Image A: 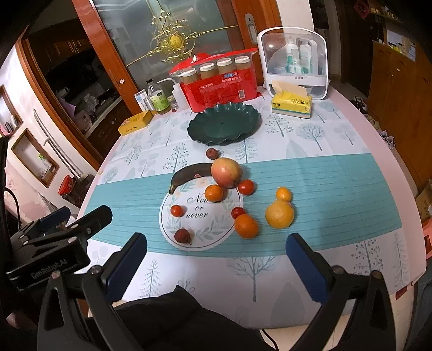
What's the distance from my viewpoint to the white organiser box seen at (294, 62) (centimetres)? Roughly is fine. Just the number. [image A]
44
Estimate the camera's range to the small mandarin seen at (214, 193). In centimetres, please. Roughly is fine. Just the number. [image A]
34
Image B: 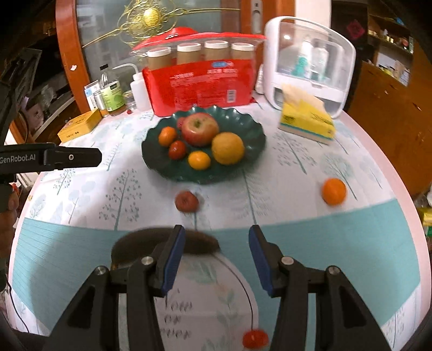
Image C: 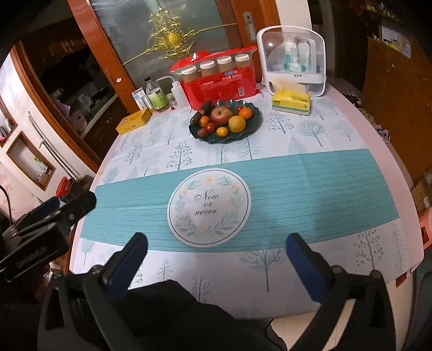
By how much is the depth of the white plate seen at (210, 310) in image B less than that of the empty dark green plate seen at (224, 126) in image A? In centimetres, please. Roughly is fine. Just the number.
37
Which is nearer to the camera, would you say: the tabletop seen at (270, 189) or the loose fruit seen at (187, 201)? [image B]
loose fruit
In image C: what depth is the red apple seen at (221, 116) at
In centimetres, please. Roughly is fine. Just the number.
48
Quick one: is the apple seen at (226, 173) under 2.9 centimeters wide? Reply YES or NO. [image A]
NO
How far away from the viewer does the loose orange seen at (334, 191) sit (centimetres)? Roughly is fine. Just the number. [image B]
20
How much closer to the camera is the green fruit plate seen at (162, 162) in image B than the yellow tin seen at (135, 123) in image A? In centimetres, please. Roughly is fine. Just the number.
42
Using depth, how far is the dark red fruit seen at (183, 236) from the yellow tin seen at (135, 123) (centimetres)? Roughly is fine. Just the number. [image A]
66
